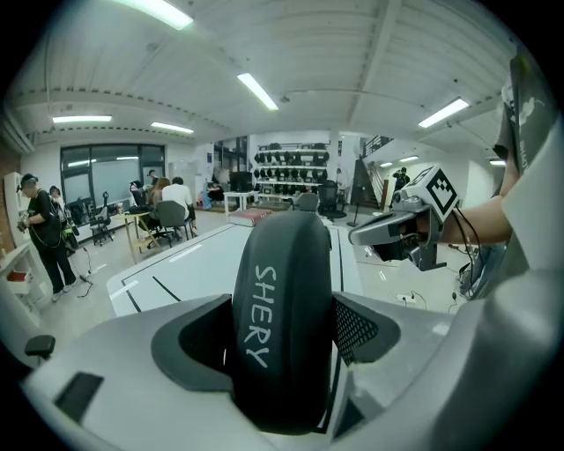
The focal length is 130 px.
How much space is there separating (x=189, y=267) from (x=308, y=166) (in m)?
3.45

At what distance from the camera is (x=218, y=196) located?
4.78 metres

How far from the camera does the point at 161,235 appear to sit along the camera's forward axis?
2.06 m

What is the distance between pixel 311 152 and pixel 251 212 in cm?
305.7

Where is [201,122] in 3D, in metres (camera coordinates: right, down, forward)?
(-2.295, -2.970, 2.895)

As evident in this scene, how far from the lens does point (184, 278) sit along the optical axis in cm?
27.6

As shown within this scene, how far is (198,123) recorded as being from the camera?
2832 millimetres

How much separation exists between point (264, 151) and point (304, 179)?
132.1 cm

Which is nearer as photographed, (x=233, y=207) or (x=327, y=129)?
(x=327, y=129)

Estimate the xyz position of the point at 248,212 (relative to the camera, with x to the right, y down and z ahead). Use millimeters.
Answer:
(-191, -78, 740)

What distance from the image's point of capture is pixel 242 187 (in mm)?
3146

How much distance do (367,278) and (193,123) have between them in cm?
530.3

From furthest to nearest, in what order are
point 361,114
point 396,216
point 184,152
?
point 184,152, point 361,114, point 396,216

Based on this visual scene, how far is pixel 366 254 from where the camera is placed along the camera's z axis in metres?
1.99

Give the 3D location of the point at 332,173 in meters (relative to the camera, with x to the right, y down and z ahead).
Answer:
(1.444, -1.511, 3.484)

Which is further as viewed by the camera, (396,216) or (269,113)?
(269,113)

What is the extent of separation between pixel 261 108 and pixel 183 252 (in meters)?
3.82

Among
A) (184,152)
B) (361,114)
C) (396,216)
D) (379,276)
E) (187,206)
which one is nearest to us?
(396,216)

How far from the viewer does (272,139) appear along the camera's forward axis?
4.55 metres

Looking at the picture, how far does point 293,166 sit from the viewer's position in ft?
10.80

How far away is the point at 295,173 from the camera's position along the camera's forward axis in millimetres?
3345

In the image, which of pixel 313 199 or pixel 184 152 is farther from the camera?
pixel 184 152

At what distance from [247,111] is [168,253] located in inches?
156.07
